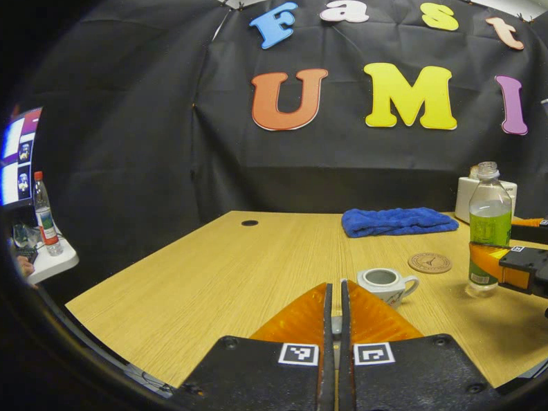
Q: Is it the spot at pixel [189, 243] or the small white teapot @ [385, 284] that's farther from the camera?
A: spot at pixel [189, 243]
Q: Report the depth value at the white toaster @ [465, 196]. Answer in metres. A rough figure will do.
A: 0.48
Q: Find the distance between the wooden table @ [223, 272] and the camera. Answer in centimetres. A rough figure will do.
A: 39
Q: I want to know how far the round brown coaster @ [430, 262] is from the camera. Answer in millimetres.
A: 324
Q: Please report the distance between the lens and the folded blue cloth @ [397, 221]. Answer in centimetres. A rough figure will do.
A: 50
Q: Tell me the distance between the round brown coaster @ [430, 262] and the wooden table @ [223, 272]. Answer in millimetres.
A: 386
